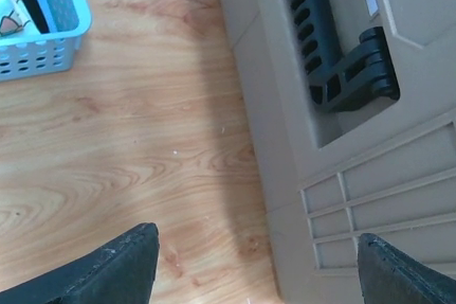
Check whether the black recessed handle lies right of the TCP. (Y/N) Y
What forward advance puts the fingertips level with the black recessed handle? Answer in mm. Around 92 mm to go.
